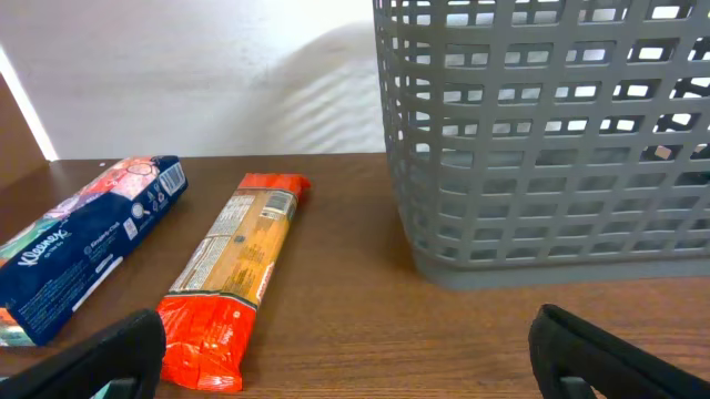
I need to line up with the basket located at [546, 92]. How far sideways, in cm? 11.4 right
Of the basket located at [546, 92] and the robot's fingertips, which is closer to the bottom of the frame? the robot's fingertips
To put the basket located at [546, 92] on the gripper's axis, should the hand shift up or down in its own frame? up
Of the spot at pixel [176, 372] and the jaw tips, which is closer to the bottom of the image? the spot at pixel [176, 372]
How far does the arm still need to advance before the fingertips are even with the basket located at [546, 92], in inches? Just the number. 5.9
